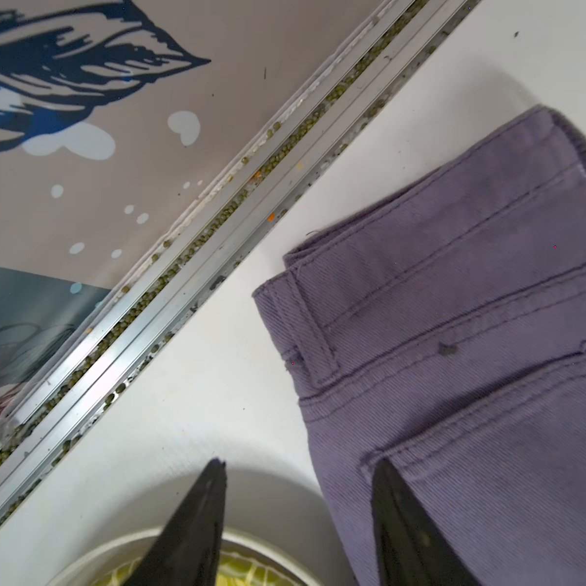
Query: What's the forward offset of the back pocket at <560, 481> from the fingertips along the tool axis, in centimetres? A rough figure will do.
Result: 3
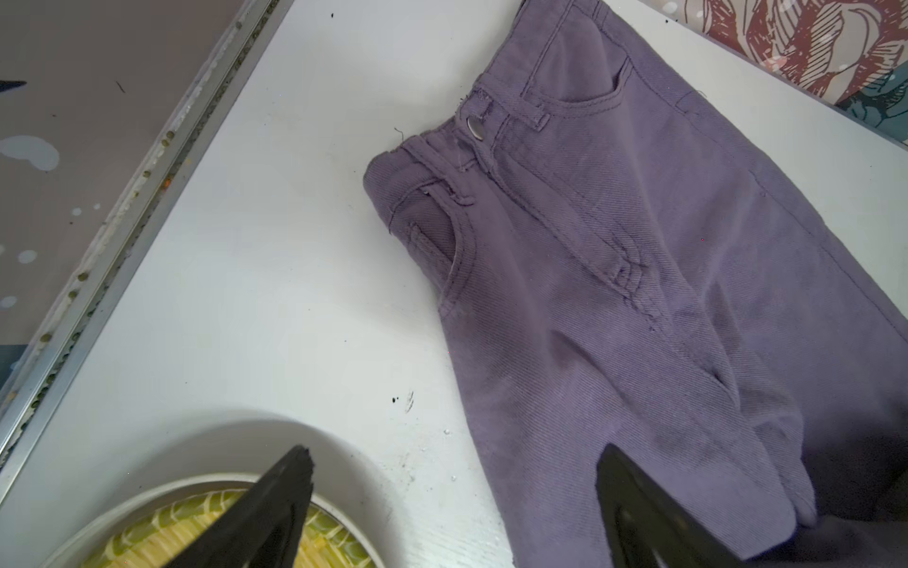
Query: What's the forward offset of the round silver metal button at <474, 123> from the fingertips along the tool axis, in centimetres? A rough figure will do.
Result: 18
